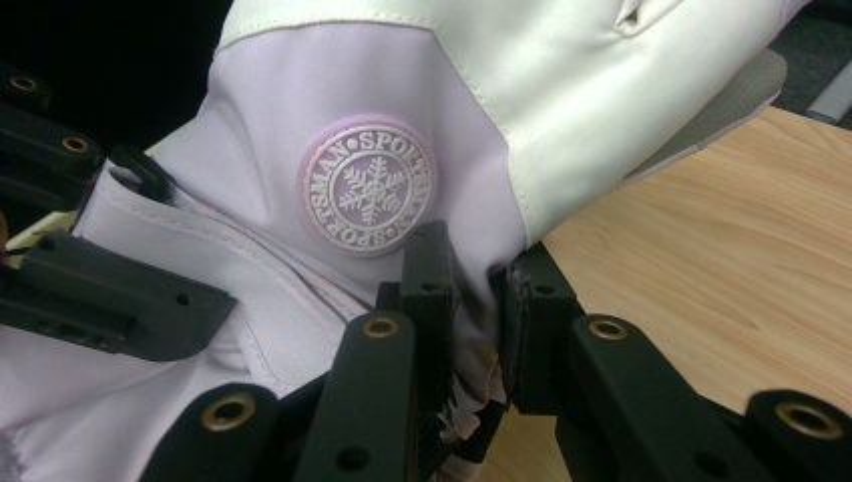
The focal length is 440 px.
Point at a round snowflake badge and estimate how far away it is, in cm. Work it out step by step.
Location: (368, 187)
Opposite edges: (322, 231), (414, 139)
Size in the image = sqrt((414 - 322)^2 + (231 - 139)^2) = 130 px
Physical size: about 2.7 cm
Distance from the camera = focal length * physical size / size in the image = 440 * 2.7 / 130 = 9.1 cm
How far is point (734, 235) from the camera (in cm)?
28.4
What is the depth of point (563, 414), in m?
0.08
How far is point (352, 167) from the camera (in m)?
0.09
